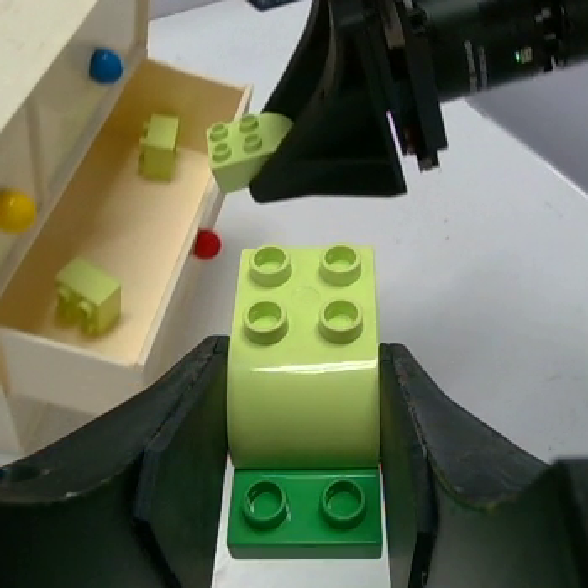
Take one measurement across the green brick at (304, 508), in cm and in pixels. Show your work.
Real size ≈ 1.7 cm
Opposite edges: (304, 471), (304, 558)
Size in pixels = 558 - 471 = 87 px
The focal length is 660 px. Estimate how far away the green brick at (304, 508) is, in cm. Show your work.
Distance from the camera = focal length · real size / size in pixels = 660 · 1.7 / 87 = 12.9 cm
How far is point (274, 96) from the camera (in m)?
0.339
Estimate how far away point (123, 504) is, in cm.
7.0
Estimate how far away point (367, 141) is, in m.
0.306
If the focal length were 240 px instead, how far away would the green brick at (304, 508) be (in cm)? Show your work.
Distance from the camera = focal length · real size / size in pixels = 240 · 1.7 / 87 = 4.7 cm
